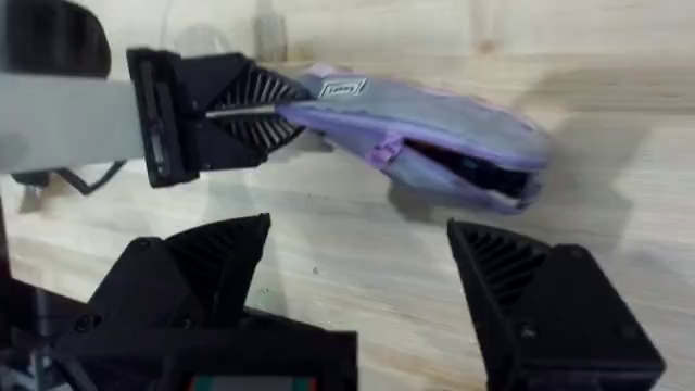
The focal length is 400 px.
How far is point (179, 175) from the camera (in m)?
0.28
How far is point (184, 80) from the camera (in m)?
0.28
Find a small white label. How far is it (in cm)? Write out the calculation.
Pixel: (339, 87)
Opposite edges: (322, 88), (362, 87)
Size in the image = sqrt((362 - 322)**2 + (88 - 87)**2) = 40 px
Actual size ~ 3.3 cm
Distance from the camera = focal length * actual size / size in the image = 400 * 3.3 / 40 = 33.0 cm
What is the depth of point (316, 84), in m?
0.33
